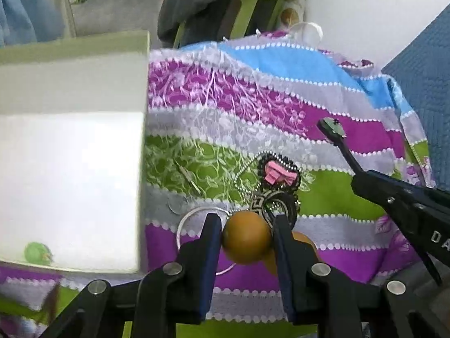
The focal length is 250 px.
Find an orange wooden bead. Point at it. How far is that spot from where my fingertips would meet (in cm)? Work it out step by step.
Where the fingertips would meet: pixel (246, 221), depth ≈ 13.1 cm
Orange wooden bead: pixel (246, 238), depth ≈ 10.7 cm
Forward = object depth - fingertip depth = 10.7 - 13.1 = -2.4 cm
Right of the fingertips ≈ 0.0 cm
Down from the fingertips ≈ 0.1 cm
Straight-line distance = √(forward² + right² + down²) = √((-2.4)² + 0.0² + 0.1²) = 2.4 cm
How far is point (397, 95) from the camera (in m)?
0.401
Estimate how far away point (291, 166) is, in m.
0.289
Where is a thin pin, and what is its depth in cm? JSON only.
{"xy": [189, 178], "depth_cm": 24.7}
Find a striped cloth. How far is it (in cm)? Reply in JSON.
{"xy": [252, 94], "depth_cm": 33.7}
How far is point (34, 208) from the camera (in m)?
0.177
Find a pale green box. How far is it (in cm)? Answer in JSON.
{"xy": [48, 151], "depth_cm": 20.8}
